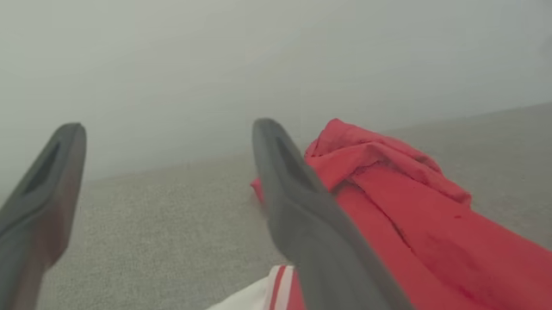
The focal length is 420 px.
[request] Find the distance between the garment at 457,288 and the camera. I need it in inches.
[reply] 11.8 inches
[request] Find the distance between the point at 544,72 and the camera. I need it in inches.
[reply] 32.6 inches
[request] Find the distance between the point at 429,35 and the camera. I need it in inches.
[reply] 27.9 inches
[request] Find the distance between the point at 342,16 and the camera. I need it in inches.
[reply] 25.2 inches
